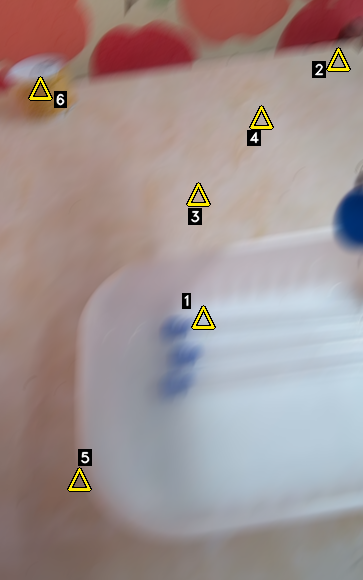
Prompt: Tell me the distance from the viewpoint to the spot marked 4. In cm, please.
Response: roughly 47.1 centimetres

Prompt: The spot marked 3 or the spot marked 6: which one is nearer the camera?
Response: the spot marked 3

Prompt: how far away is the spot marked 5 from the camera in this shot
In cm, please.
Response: roughly 26.8 centimetres

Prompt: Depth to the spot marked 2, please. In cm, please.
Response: roughly 54.1 centimetres

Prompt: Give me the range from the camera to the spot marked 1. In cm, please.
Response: roughly 31.5 centimetres

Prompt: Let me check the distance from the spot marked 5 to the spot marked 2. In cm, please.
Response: roughly 64.6 centimetres

